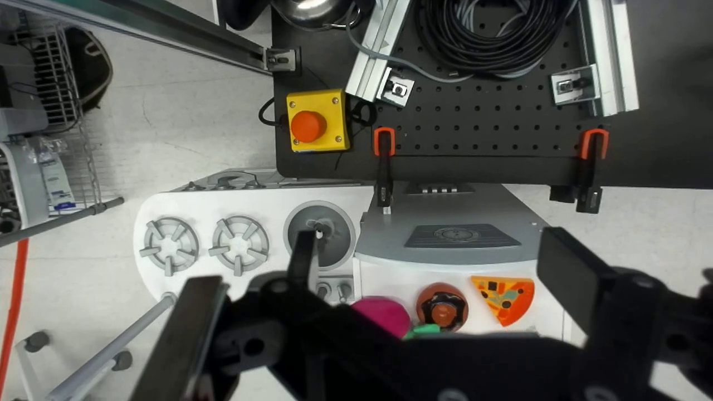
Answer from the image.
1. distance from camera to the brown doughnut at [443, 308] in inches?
18.8
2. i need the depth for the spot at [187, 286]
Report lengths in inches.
4.5
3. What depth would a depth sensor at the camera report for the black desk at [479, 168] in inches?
22.2
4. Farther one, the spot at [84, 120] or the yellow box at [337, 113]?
spot at [84, 120]
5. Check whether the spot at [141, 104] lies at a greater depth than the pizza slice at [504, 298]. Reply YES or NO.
YES
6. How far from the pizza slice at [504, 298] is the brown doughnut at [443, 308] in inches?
2.8
